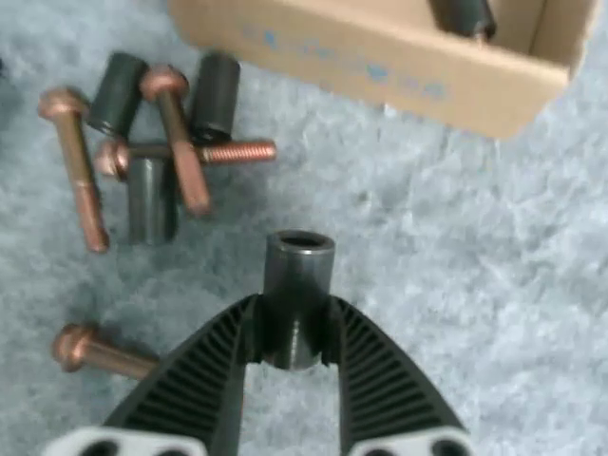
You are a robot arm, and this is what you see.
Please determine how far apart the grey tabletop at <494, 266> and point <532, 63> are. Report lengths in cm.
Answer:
roughly 7.7 cm
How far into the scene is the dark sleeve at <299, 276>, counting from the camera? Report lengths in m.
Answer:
The depth is 0.110 m.
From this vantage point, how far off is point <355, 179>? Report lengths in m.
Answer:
About 0.184 m from the camera.
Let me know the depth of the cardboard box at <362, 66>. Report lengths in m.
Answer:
That's 0.165 m.
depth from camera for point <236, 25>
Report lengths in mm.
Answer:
It's 170 mm away.
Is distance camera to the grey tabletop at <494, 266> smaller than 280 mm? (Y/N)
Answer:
Y
